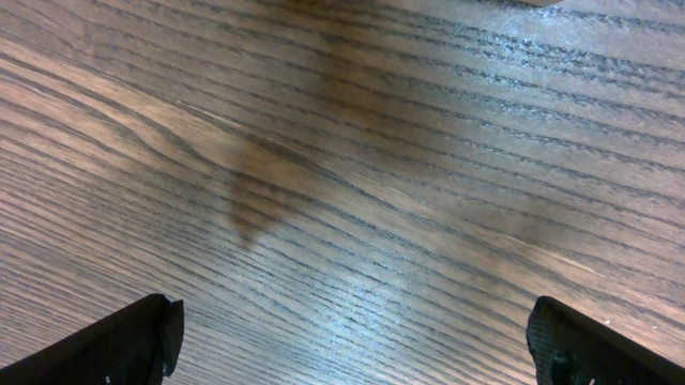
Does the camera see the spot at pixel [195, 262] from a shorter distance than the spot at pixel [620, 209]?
no
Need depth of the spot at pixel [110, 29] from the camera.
101 mm
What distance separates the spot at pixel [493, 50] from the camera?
92 mm
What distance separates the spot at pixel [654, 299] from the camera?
111 mm
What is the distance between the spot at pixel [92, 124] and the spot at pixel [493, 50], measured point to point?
124 mm
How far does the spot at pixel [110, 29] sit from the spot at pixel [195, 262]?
79 mm
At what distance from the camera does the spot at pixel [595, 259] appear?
108 mm
